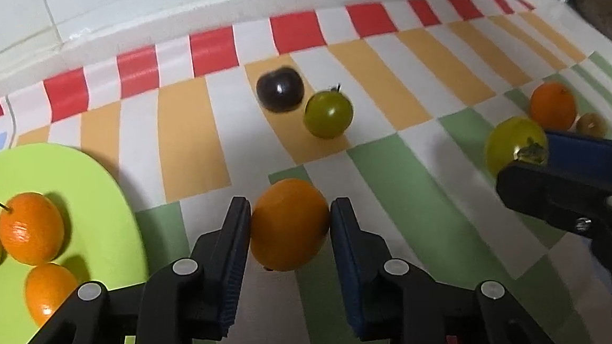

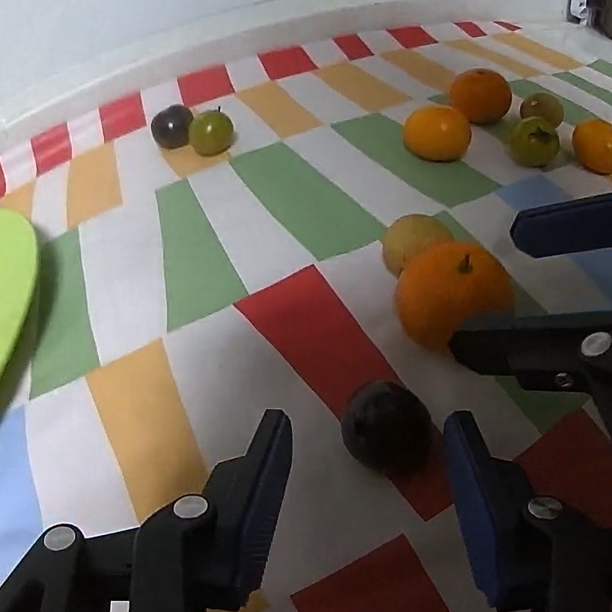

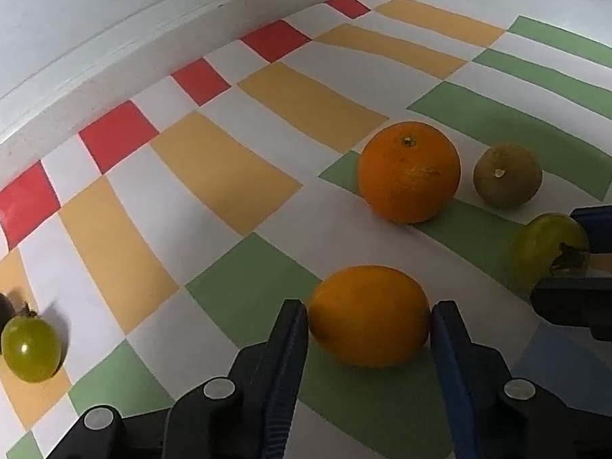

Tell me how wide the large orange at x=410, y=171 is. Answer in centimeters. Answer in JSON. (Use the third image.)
{"answer_cm": 4.1}

